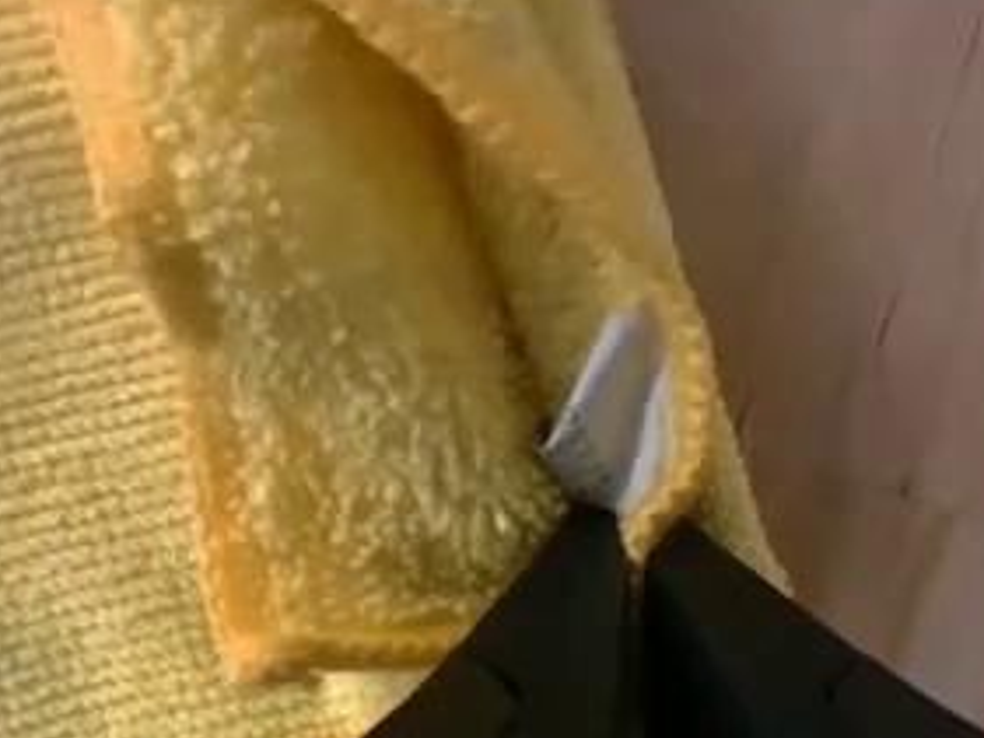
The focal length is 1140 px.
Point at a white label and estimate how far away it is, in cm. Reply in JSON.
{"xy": [611, 407], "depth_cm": 9.5}
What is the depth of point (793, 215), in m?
0.099
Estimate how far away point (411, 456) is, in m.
0.097
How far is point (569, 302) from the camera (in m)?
0.096
